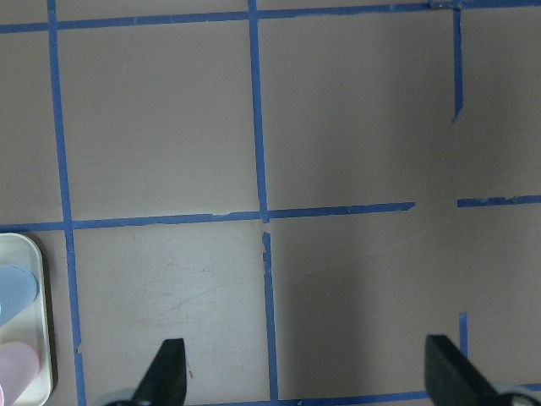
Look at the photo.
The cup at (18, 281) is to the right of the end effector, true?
no
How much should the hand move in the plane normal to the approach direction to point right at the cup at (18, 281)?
12.1 in to the left, then 2.5 in down.
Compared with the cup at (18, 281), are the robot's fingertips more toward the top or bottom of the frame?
Bottom.
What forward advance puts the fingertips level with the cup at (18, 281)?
11.1 in.
